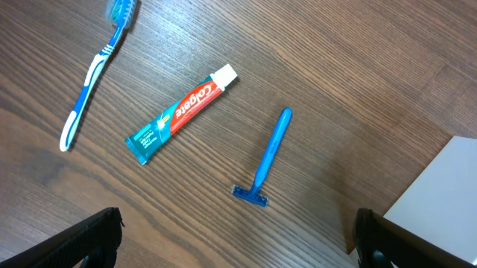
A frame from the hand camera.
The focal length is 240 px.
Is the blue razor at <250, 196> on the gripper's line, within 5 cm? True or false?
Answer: false
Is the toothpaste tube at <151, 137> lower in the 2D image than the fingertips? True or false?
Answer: false
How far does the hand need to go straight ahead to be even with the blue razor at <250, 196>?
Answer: about 14.0 cm
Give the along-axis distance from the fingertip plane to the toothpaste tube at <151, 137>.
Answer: about 16.2 cm
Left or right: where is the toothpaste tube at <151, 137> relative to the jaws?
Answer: left
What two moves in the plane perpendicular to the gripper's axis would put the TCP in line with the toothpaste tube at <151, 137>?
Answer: left by 9.3 cm, down by 4.5 cm
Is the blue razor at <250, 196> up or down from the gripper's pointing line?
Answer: down
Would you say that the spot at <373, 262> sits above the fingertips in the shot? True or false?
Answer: false
